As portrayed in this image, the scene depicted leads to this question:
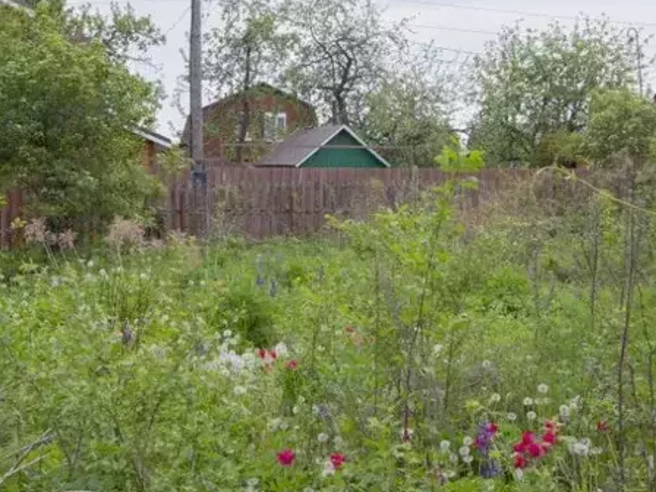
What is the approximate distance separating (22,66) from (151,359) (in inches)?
539

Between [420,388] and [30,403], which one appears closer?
[30,403]

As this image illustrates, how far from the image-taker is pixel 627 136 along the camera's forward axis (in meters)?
26.4

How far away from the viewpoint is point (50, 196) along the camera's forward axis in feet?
54.2

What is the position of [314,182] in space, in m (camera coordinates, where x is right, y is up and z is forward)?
(-0.28, 1.29, 21.82)

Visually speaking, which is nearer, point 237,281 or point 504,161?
point 237,281

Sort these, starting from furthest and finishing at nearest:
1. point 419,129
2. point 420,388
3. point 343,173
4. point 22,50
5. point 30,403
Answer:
1. point 419,129
2. point 343,173
3. point 22,50
4. point 420,388
5. point 30,403

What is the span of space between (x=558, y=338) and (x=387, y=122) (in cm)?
3400

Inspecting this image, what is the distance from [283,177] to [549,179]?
7.14m

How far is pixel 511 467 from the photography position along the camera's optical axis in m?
3.46

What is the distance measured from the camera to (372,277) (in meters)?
4.98

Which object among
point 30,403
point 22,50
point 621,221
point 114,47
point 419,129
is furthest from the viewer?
point 419,129

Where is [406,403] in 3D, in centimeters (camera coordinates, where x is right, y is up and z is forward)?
(28, -56, 396)

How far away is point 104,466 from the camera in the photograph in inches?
139

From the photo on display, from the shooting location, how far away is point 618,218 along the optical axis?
956cm

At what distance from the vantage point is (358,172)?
23.3 meters

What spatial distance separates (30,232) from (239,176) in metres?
9.83

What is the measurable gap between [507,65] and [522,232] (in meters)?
24.8

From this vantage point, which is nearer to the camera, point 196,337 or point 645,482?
point 645,482

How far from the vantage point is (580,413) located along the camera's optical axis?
4473 millimetres

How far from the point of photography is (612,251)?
932 centimetres

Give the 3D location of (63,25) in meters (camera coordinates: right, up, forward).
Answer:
(-6.69, 5.58, 27.22)

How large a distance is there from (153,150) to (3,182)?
41.0 ft
